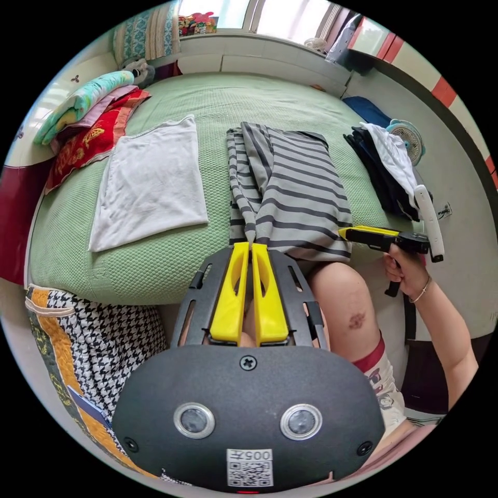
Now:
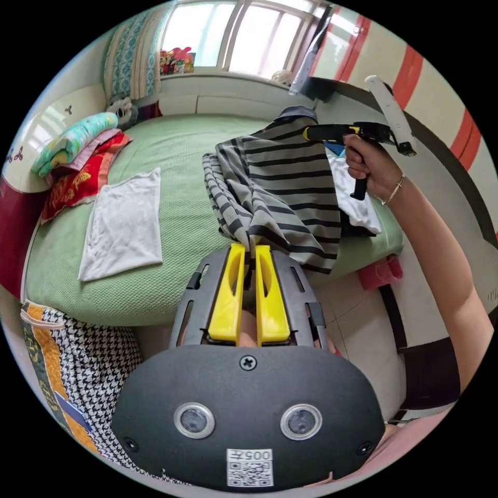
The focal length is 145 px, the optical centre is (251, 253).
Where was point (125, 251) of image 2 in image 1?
[154, 209]
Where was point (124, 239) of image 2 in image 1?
[151, 193]
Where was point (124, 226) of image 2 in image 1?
[151, 178]
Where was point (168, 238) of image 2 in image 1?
[214, 192]
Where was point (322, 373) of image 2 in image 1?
on the gripper
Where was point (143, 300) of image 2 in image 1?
[181, 272]
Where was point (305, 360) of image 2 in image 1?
on the gripper
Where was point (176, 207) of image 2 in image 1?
[221, 155]
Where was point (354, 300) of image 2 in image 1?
[378, 281]
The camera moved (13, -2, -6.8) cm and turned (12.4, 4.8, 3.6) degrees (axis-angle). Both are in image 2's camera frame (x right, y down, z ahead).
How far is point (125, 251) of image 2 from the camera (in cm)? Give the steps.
In image 1: (154, 209)
Lens distortion: too large to triangulate
Estimated depth ≈ 33.6 cm
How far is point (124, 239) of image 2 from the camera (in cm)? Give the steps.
In image 1: (151, 193)
Lens distortion: too large to triangulate
Estimated depth ≈ 34.5 cm
